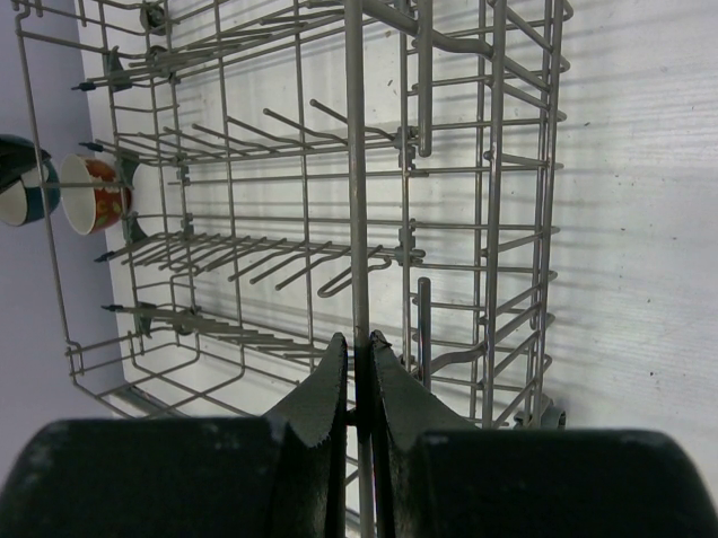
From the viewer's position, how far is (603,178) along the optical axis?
0.275 metres

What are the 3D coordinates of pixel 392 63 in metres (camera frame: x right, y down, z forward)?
(0.026, -0.161, 0.349)

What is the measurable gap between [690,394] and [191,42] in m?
0.551

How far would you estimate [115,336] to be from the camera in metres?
0.820

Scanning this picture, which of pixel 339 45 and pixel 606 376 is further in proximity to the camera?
pixel 339 45

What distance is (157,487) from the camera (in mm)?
32

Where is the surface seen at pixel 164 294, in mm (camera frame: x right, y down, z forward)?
(-283, 38, 647)

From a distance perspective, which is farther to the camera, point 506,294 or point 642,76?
point 506,294

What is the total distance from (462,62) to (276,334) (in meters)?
0.336

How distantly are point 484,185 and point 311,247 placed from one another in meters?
0.185

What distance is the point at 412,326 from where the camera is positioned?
0.374m

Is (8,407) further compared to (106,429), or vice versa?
(8,407)

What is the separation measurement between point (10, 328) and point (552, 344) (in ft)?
2.561

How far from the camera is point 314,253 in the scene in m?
0.430

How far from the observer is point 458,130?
1.080 feet

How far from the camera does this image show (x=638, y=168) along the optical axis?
262mm

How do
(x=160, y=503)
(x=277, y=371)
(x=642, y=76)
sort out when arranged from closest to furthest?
1. (x=160, y=503)
2. (x=642, y=76)
3. (x=277, y=371)

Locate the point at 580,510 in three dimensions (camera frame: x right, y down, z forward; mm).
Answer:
(15, 17, 30)

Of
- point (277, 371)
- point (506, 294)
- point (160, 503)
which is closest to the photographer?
point (160, 503)

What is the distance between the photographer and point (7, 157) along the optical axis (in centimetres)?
51.7

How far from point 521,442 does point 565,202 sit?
0.294 m

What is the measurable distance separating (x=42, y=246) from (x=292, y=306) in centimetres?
50.1

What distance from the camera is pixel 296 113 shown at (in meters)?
0.419
